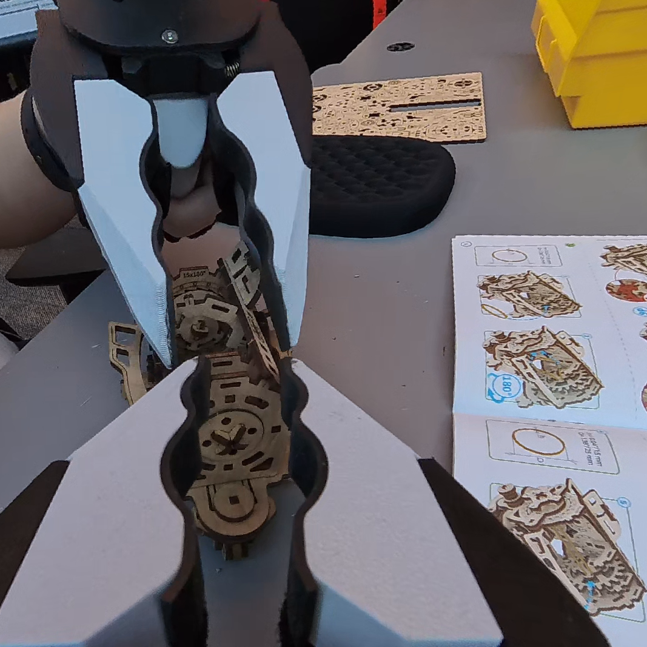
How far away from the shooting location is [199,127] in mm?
209

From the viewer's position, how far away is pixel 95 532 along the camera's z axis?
70mm

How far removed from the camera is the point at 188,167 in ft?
0.721

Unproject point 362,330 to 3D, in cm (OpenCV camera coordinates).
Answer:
(1.9, 0.7, 28.1)

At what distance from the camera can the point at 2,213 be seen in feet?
1.151

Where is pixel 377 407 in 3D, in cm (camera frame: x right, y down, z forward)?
(2.4, 4.2, 23.6)

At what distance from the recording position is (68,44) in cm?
17.7

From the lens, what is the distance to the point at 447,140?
1.509 feet

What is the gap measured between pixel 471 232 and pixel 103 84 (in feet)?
0.805

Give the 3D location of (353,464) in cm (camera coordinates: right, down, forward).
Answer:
(0.5, 2.8, 9.2)

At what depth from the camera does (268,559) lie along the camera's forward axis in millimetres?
176

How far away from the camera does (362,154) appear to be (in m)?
0.413

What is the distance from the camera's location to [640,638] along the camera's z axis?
15.3 cm
